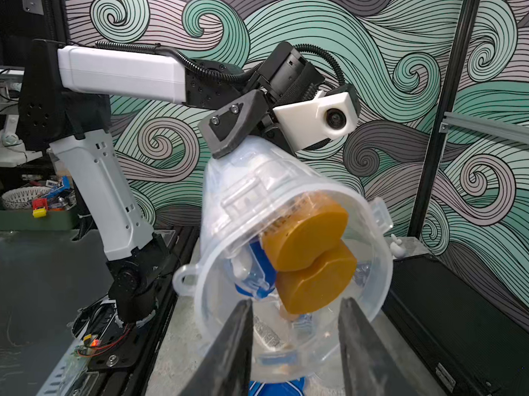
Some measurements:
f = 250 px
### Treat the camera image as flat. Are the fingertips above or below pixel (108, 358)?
above

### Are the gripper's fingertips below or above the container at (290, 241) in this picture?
below

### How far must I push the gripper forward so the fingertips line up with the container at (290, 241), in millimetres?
24 mm

